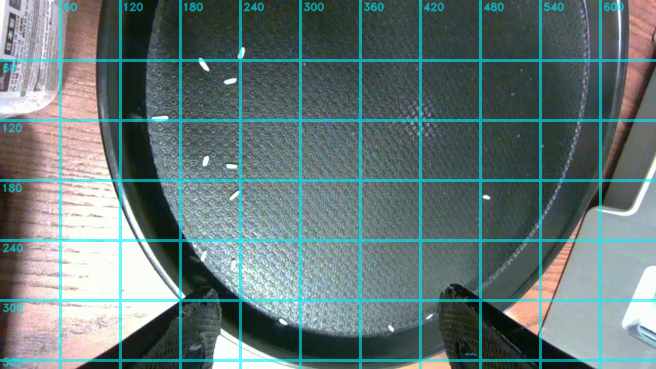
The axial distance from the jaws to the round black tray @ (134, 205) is 6.5 cm.
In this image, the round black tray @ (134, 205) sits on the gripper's left.
